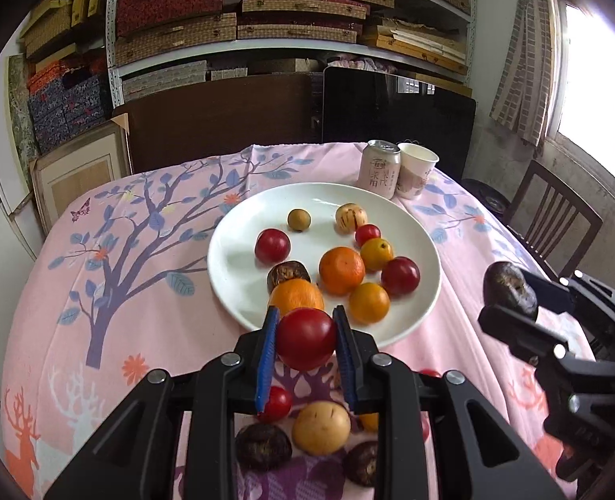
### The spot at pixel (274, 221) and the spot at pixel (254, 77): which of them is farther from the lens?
The spot at pixel (254, 77)

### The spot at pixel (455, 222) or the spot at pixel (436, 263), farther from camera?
The spot at pixel (455, 222)

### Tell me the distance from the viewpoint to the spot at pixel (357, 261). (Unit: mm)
229 mm

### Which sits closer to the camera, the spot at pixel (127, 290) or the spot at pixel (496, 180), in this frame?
The spot at pixel (127, 290)

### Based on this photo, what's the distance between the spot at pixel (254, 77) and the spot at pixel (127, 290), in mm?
955 mm

